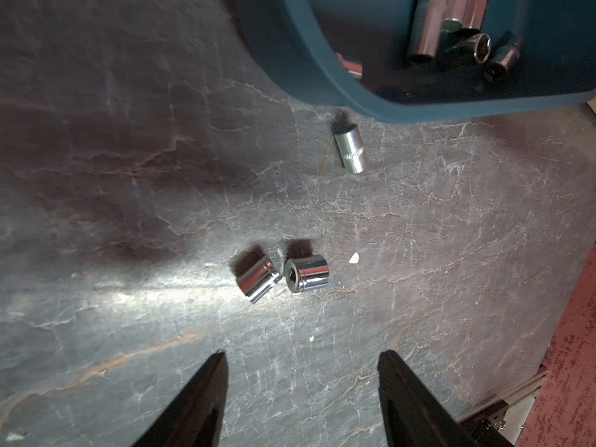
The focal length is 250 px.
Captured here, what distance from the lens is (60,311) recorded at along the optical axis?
11.0cm

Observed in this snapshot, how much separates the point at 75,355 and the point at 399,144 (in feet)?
0.698

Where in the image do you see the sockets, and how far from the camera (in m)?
[306, 273], 0.145 m

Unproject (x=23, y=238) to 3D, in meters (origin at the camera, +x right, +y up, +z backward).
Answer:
(-0.105, -0.005, -0.099)

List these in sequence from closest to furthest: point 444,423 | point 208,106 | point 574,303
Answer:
1. point 444,423
2. point 208,106
3. point 574,303

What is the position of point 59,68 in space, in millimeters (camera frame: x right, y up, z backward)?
(-85, 52, -91)

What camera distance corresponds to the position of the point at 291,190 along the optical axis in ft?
0.478

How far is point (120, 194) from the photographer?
10.9cm

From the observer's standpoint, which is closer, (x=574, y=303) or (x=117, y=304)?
(x=117, y=304)

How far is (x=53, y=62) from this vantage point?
90 millimetres

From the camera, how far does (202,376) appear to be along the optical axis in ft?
0.265

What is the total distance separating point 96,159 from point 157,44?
0.163ft

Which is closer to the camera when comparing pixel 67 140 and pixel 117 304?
pixel 67 140

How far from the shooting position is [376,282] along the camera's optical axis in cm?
20.3

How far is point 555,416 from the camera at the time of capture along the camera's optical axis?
0.550m

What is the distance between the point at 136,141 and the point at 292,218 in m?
0.083

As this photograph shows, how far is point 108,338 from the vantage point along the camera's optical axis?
0.400 ft

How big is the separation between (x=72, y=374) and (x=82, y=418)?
0.084 feet
